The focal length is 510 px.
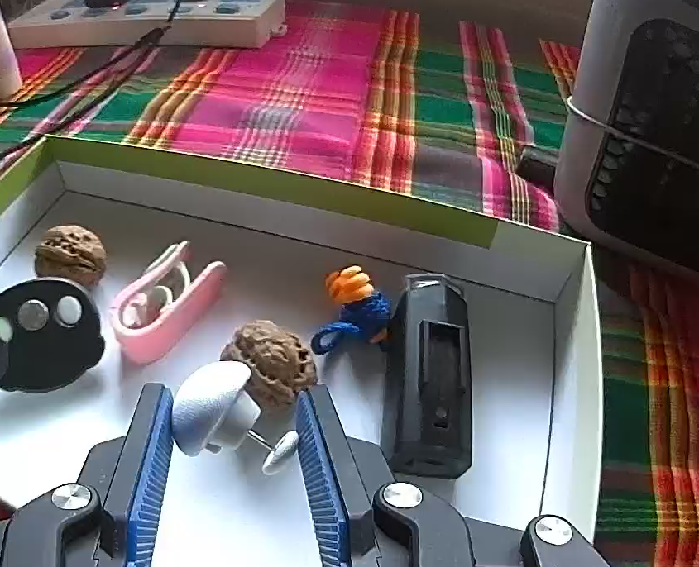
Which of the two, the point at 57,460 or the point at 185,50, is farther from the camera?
the point at 185,50

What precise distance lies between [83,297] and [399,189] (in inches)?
5.99

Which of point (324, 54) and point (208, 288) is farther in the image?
point (324, 54)

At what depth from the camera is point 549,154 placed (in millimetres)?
266

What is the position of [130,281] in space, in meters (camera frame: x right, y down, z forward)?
(-0.087, -0.001, 0.191)

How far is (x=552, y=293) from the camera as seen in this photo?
0.643 feet

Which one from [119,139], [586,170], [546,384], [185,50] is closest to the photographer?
[546,384]

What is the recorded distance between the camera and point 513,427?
0.164 metres

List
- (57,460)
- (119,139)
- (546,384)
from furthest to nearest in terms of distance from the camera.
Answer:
(119,139) > (546,384) > (57,460)

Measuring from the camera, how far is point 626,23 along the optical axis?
0.156 m

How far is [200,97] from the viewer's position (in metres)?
0.288

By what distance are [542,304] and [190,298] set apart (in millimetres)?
138

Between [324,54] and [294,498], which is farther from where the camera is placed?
[324,54]

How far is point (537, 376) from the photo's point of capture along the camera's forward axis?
0.584ft

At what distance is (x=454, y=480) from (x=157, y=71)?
12.45 inches

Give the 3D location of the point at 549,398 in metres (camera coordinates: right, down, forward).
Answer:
(0.074, 0.041, 0.172)

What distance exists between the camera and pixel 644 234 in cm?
20.2

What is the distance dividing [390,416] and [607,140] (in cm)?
14.0

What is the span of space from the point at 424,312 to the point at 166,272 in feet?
0.303

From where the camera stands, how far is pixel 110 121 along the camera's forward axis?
27.1 cm

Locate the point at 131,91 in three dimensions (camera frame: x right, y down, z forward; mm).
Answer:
(-139, -128, 295)

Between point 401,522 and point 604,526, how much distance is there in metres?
0.114

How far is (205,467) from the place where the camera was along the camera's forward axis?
0.146 meters
